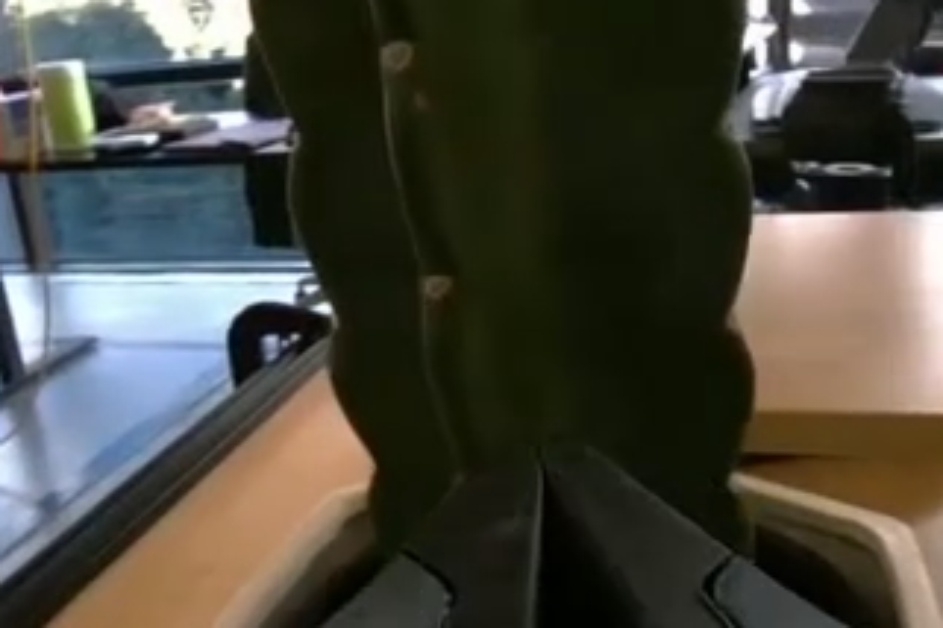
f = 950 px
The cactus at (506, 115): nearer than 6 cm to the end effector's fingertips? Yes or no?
Yes.
